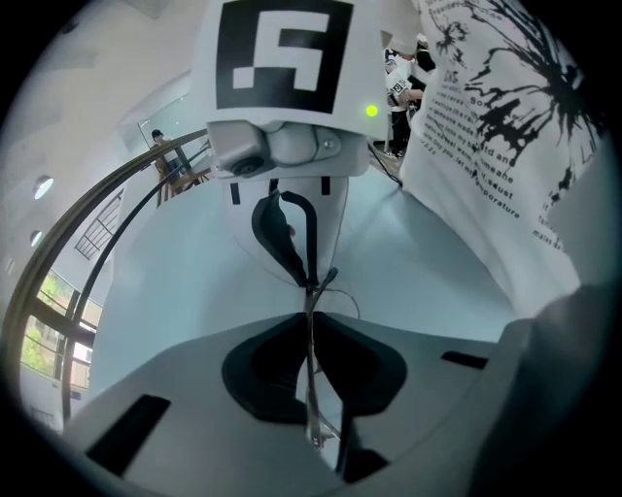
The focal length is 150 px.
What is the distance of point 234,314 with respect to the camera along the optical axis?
0.15m

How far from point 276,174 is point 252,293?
13.7 cm

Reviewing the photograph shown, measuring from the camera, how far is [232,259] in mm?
207

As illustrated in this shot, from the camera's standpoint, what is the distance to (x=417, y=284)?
0.14 m

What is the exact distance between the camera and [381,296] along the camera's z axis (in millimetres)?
141

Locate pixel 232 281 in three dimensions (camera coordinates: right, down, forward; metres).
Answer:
(-0.103, 0.052, 0.182)

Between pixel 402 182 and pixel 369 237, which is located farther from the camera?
pixel 402 182

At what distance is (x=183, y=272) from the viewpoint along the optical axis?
206mm

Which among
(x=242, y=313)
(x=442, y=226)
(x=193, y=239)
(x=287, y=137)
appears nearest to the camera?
(x=287, y=137)

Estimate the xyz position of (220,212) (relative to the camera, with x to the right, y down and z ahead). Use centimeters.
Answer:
(-20.9, -7.5, 30.9)

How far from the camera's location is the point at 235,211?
0.12 metres

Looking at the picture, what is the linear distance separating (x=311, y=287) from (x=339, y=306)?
0.118 ft

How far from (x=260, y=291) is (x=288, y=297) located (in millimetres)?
36

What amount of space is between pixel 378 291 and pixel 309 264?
0.265 feet

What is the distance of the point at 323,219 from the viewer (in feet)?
0.42

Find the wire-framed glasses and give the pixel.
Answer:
(324, 282)

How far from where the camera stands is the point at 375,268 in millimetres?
164

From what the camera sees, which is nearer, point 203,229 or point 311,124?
point 311,124
